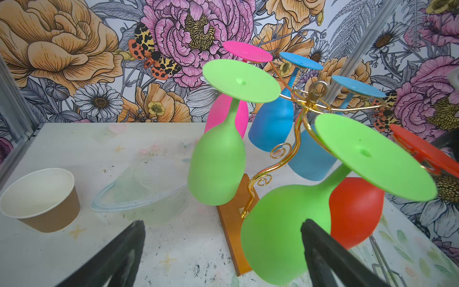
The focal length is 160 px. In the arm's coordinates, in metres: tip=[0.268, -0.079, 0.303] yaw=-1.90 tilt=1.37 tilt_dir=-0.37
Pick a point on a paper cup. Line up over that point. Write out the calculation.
Paper cup: pixel (39, 200)
Where the gripper would land: below the image
Error right in the image ≈ -0.293 m
Error up in the image ≈ 0.130 m
Image right, in the arm's axes = (cos(yaw), sin(yaw)) = (cos(-1.90), sin(-1.90)) = (-0.323, -0.946)
Image up, in the arm's axes = (-sin(yaw), cos(yaw)) = (0.946, -0.323)
Move = error right × image right + error up × image up = -0.293 × (-0.323, -0.946) + 0.130 × (0.946, -0.323) = (0.218, 0.235) m
Target = tip + move = (0.268, -0.079) + (0.218, 0.235) = (0.486, 0.156) m
Distance to move = √(0.218² + 0.235²) = 0.321 m
Lined up before the move (within 0.02 m)? 0.321 ≥ 0.02, so no
